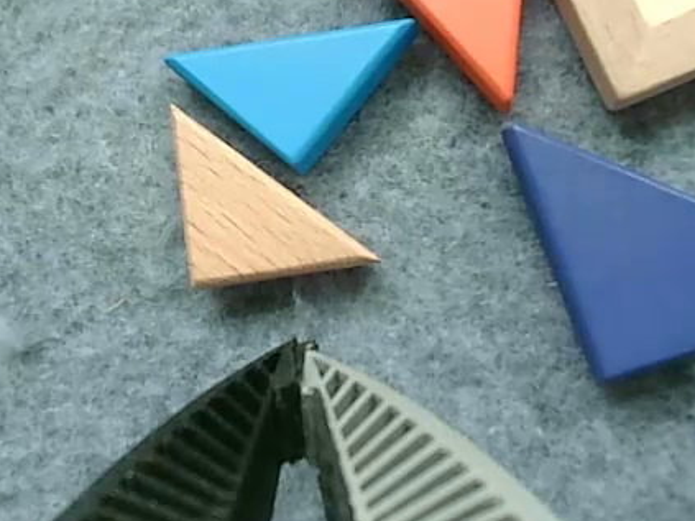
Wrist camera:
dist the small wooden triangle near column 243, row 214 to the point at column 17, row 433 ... 0.064m
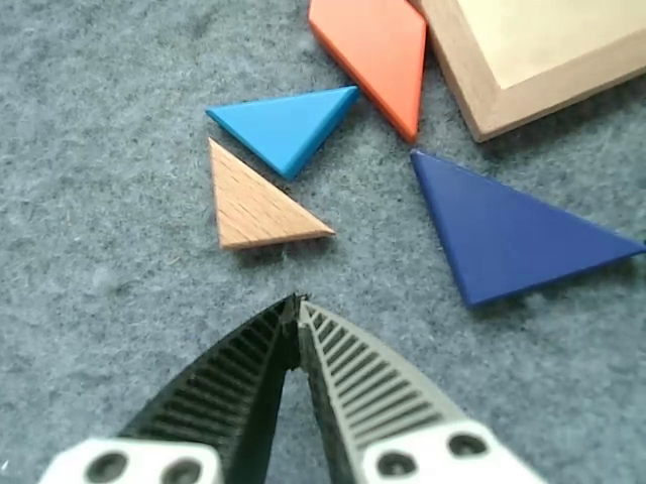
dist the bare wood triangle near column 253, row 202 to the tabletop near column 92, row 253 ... 0.060m
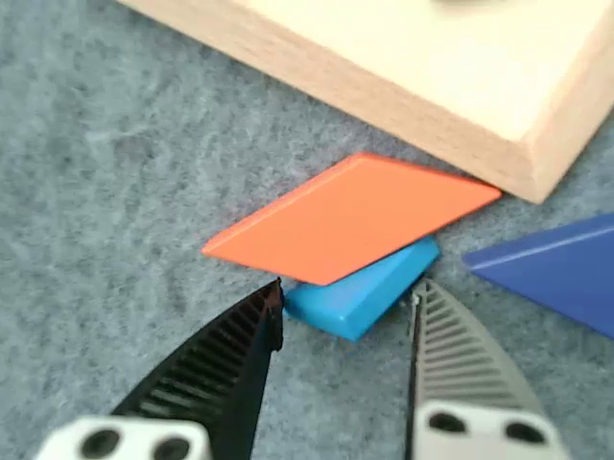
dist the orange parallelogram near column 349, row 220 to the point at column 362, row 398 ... 0.063m
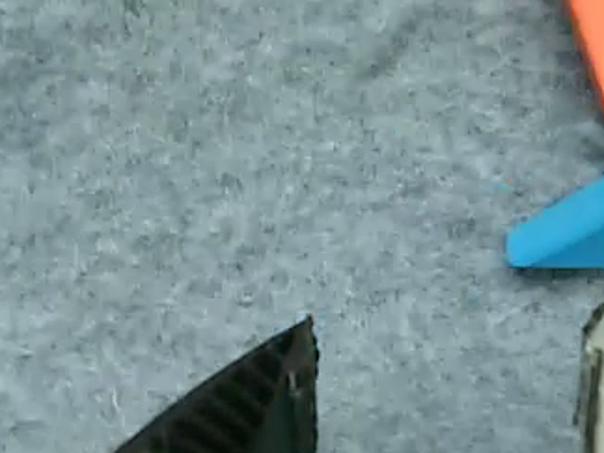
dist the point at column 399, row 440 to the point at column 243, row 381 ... 0.048m
